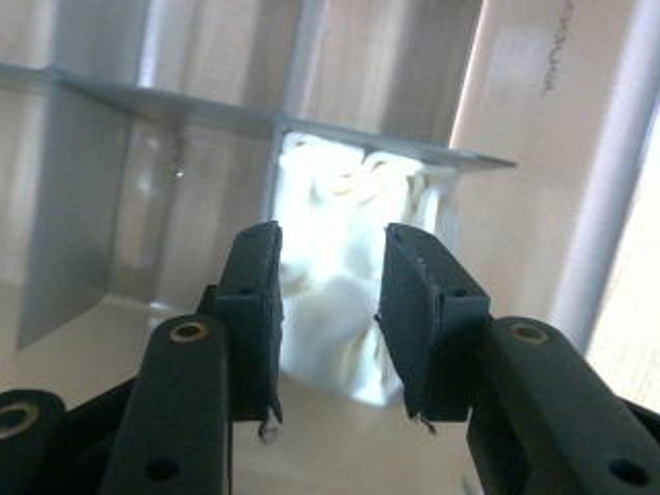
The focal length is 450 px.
I want to know how far the surface at (13, 201) is from the surface at (399, 91).

Around 14.7 centimeters.

How much distance separates the camera from the surface at (403, 120)?

Around 15.6 centimeters.

What's the camera depth reading for the surface at (399, 91)?

Around 15.5 centimeters.

For this photo, is the surface at (555, 293) or the surface at (648, 250) closer to the camera?

The surface at (555, 293).

Distance of the surface at (256, 178) from camera < 40 centimeters?

Yes.

i need the depth for the surface at (13, 201)

Around 15.7 centimeters.

Work out how far the surface at (265, 62) is from the camera's viewpoint.

Around 15.3 centimeters.

